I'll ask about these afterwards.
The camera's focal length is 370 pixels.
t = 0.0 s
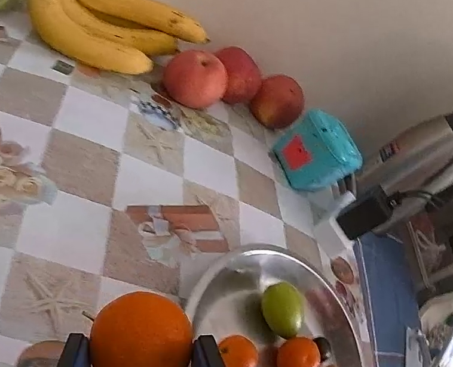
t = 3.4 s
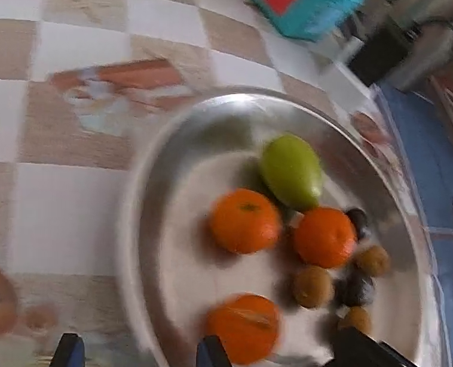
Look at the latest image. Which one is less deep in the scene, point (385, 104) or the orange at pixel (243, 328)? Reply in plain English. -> Point (385, 104) and the orange at pixel (243, 328) differ in depth, and the closer of them is the orange at pixel (243, 328).
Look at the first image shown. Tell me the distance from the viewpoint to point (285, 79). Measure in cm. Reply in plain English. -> The distance from the camera to point (285, 79) is 51.2 centimeters.
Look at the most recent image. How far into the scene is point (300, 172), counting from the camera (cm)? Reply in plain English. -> The distance between the lens and point (300, 172) is 23.0 centimeters.
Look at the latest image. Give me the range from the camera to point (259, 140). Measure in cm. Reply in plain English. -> Judging by eye, point (259, 140) is 25.6 centimeters from the camera.
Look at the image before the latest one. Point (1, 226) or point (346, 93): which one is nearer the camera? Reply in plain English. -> Comparing how far point (1, 226) and point (346, 93) are from the camera, the nearer is point (1, 226).
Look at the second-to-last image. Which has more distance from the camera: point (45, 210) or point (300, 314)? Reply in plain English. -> Depth comparison of point (300, 314) and point (45, 210): the farther is point (300, 314).
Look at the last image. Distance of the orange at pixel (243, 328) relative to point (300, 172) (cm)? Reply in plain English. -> Taking depth into account, point (300, 172) and the orange at pixel (243, 328) are 10.6 centimeters apart.
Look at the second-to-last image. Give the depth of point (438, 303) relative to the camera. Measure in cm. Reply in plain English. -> Measured from the camera, point (438, 303) is 56.9 centimeters away.
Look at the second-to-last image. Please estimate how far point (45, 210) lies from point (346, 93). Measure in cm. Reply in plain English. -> The Euclidean distance from point (45, 210) to point (346, 93) measures 53.6 centimeters.
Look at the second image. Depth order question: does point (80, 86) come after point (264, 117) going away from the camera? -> no
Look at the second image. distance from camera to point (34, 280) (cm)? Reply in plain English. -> The depth of point (34, 280) is 15.2 centimeters.
